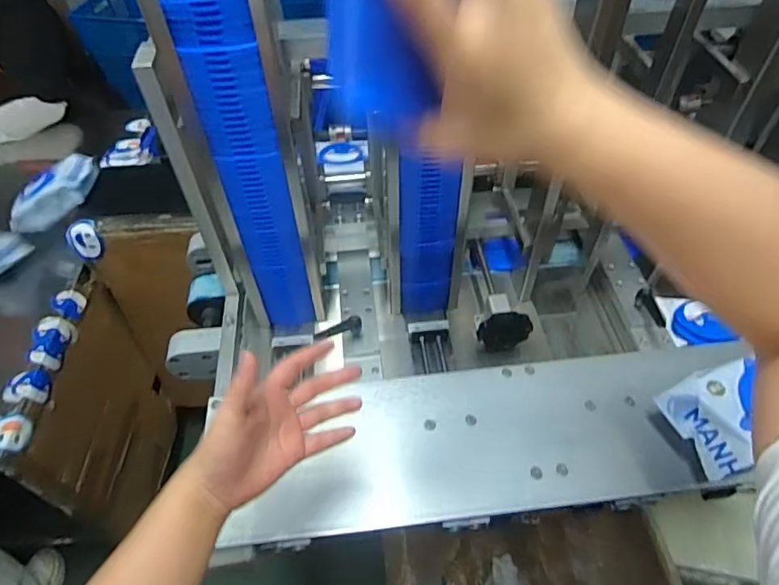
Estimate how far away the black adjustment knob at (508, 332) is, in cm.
73.6
